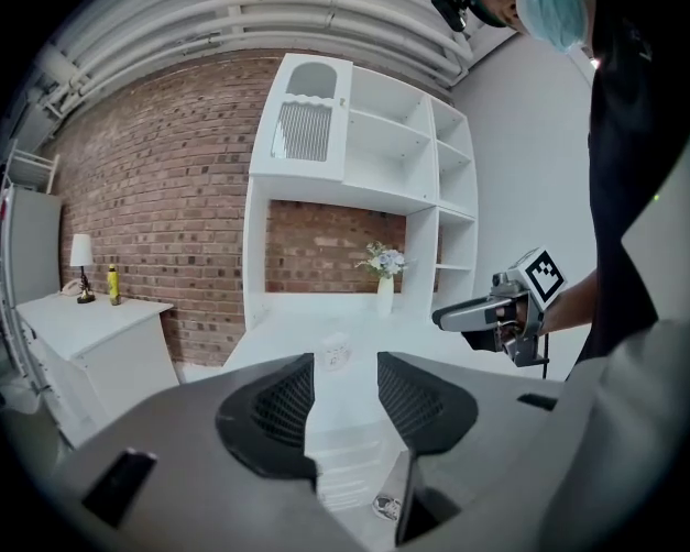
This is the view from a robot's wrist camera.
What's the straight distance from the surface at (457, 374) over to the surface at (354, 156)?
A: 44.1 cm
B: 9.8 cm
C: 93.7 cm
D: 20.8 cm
C
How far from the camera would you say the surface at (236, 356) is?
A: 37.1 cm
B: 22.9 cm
A
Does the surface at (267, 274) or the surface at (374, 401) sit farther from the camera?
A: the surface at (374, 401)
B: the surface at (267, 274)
B
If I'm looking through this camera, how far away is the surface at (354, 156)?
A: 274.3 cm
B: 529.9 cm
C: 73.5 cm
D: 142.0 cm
C
